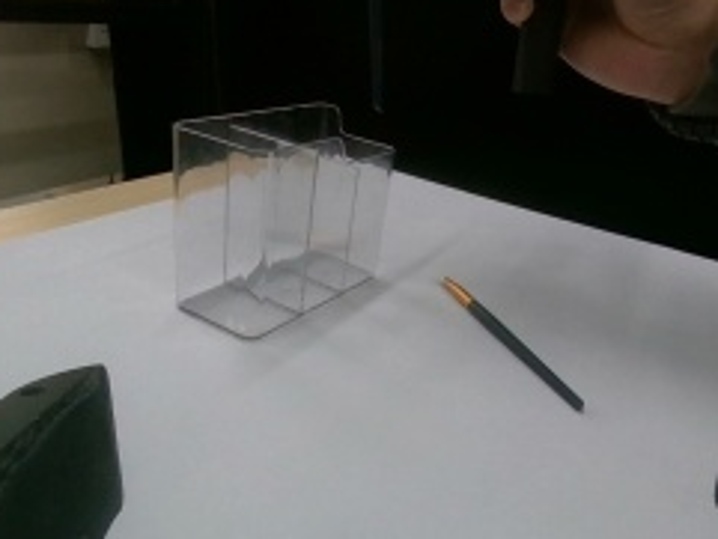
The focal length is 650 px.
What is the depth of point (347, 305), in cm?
39.2
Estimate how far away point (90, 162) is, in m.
1.756
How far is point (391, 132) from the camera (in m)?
1.213
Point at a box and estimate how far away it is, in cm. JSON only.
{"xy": [284, 215], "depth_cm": 32.1}
